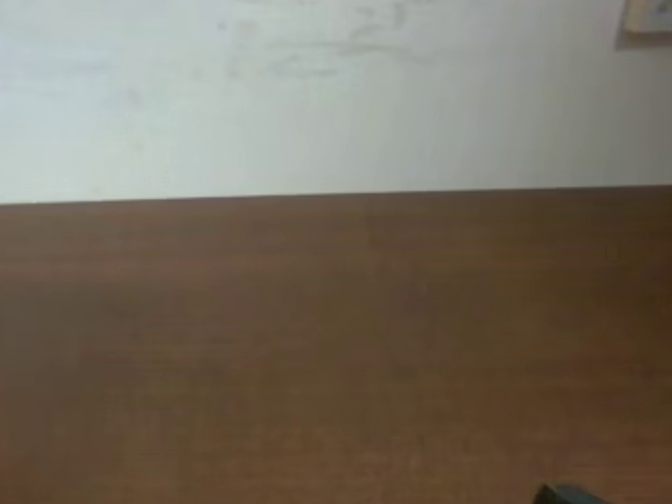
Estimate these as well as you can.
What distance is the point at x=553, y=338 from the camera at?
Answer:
roughly 43.8 cm
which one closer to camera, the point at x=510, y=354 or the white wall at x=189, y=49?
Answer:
the point at x=510, y=354
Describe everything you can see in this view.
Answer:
A mostly bare brown surface with a wood-like look fills the lower part of the view, with a scuffed whitish wall behind it. Part of a pale fitting, perhaps a socket or switch, shows on the wall at the top right. A small part of something dark pokes in at the bottom edge, towards the right.
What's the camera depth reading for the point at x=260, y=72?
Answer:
roughly 56.5 cm
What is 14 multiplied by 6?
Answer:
84
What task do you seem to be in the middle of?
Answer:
Unclear; no task is evident
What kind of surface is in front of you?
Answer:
A brown, wood-like surface
